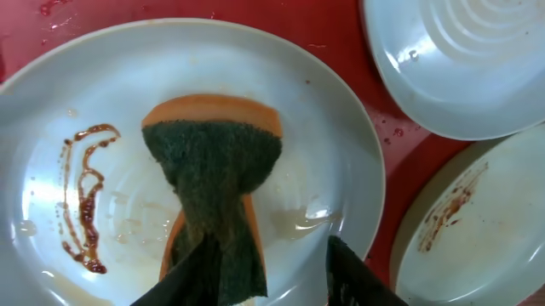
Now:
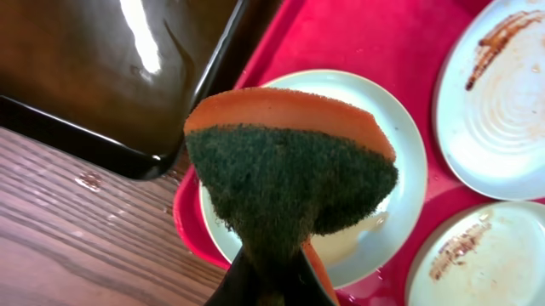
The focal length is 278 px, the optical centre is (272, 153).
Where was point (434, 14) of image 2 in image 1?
out of view
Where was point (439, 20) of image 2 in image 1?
out of view
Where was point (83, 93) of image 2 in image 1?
out of view
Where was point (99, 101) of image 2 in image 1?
out of view
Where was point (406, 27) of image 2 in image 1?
out of view
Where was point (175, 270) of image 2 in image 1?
out of view
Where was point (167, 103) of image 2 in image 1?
out of view
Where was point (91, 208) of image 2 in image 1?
out of view
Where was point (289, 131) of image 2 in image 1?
moved
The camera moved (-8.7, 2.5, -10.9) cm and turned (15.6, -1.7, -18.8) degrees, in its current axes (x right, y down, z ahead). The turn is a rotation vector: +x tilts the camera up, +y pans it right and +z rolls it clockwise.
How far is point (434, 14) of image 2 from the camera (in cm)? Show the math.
In image 1: out of view, so can't triangulate
Depth by eye: about 22.1 cm
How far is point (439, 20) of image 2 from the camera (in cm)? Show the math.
In image 1: out of view, so can't triangulate
Depth by eye: about 22.2 cm
